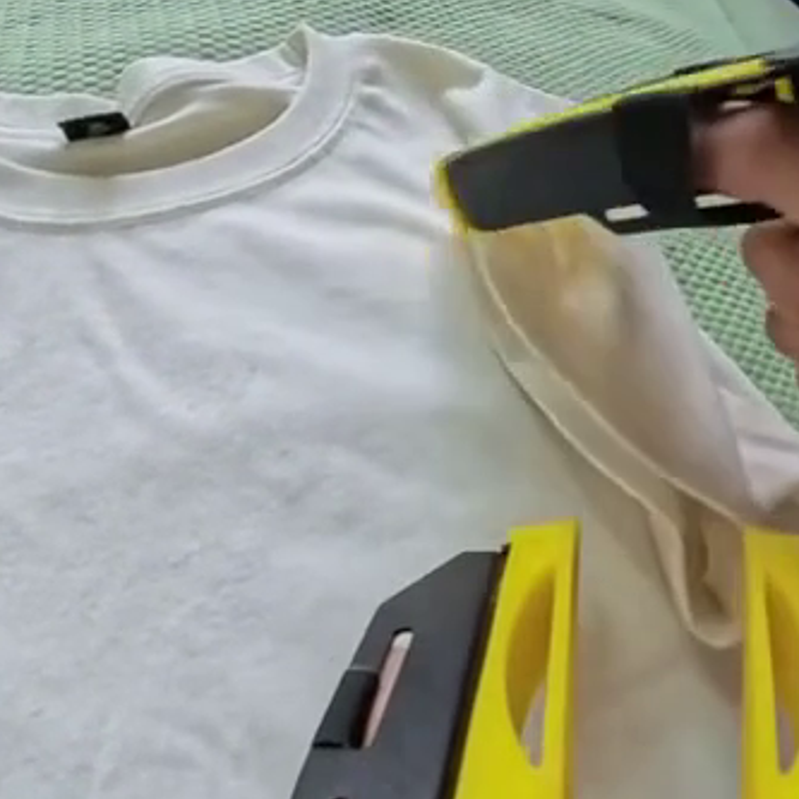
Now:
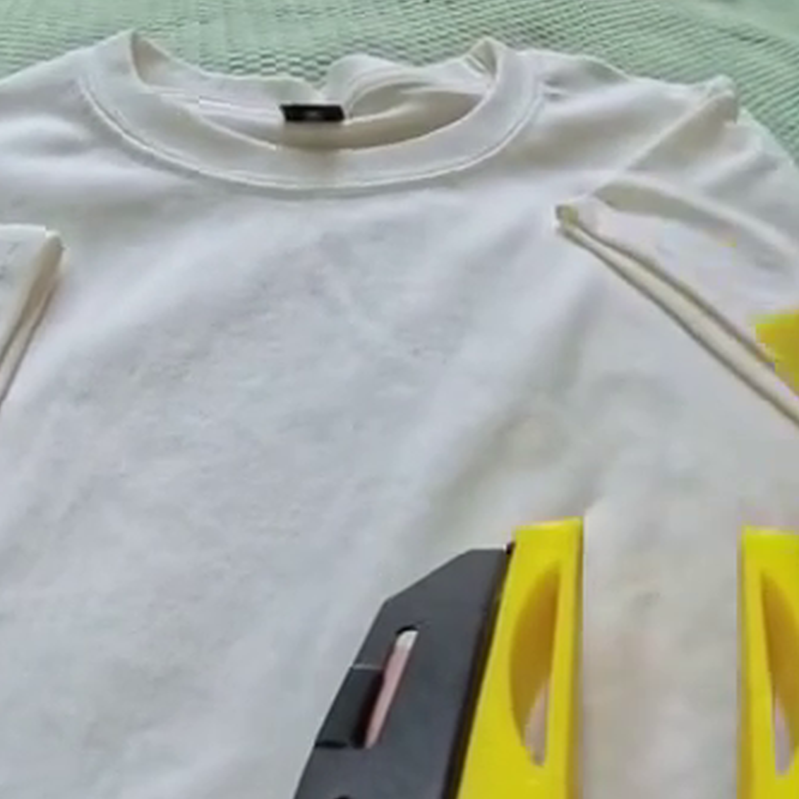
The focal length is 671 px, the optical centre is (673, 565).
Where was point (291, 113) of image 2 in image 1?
[72, 131]
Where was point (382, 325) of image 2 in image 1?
[158, 374]
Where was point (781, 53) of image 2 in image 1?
[646, 31]
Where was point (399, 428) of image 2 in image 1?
[174, 498]
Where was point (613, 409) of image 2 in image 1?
[425, 451]
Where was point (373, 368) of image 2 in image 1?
[145, 428]
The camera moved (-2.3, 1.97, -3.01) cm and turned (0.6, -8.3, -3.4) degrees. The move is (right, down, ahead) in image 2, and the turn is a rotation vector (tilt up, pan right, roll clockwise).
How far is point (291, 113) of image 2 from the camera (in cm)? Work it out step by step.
Match in image 1: (72, 131)
Lens distortion: too large to triangulate
Depth ≈ 20.5 cm
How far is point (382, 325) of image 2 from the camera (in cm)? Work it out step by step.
Match in image 1: (158, 374)
Lens distortion: too large to triangulate
Depth ≈ 20.7 cm
